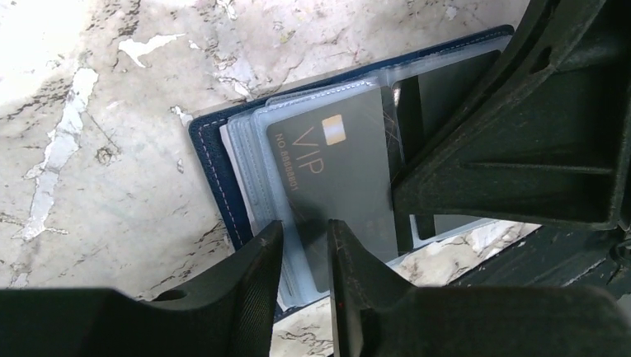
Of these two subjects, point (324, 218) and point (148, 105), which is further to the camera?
point (324, 218)

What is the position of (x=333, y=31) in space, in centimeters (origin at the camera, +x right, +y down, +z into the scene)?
(0.7, -5.9, 14.4)

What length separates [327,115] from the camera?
14.0 centimetres

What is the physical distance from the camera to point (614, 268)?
28.8cm

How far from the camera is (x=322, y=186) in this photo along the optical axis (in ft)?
0.49

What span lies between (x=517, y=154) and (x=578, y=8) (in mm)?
52

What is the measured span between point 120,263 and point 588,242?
31.3 cm

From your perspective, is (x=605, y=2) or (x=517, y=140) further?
(x=517, y=140)

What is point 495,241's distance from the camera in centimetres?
22.4

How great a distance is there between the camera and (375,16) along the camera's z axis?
14.9cm

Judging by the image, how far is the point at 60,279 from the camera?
0.13 meters

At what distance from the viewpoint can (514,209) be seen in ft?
0.46

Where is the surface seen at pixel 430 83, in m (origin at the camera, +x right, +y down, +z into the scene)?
(0.052, -0.042, 0.159)

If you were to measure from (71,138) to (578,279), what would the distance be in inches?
13.33

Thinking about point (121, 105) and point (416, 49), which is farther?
point (416, 49)

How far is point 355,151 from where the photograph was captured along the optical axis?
150 mm

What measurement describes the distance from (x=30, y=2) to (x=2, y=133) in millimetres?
41

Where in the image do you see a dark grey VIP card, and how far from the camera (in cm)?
(331, 170), 14.8 cm
